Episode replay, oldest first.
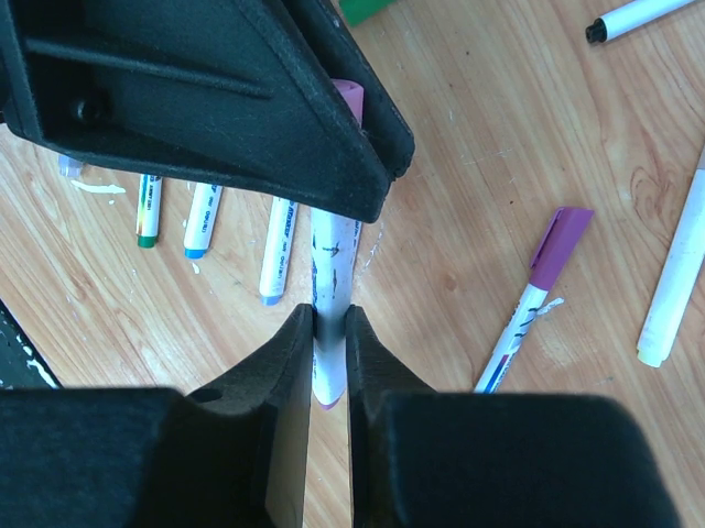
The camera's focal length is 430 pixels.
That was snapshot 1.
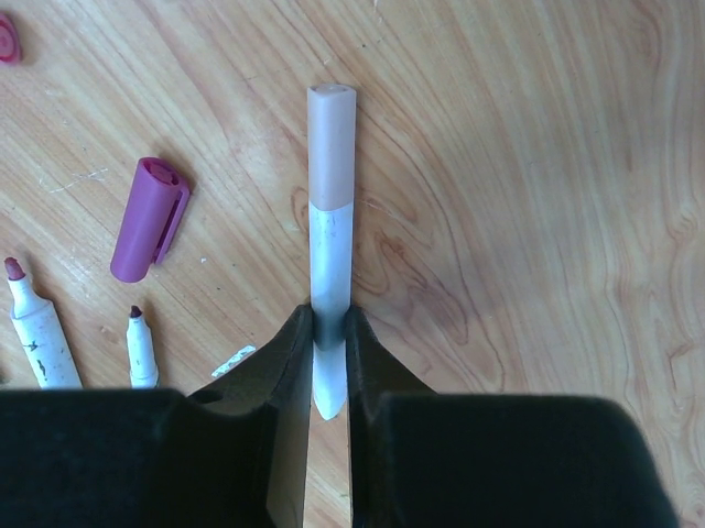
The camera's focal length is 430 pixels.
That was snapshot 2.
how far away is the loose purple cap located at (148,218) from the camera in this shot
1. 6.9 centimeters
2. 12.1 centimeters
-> 2
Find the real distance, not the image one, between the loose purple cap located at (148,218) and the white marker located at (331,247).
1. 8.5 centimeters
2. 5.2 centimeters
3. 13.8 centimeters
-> 2
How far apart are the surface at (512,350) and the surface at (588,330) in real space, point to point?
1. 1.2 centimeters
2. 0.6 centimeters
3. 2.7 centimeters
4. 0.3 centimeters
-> 3
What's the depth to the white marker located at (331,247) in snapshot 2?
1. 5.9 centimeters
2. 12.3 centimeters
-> 2
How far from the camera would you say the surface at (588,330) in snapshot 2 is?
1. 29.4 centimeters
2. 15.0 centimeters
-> 2
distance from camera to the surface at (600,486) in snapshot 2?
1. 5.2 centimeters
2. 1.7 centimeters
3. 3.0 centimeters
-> 3
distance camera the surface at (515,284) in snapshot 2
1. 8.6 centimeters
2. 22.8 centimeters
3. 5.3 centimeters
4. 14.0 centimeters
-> 4
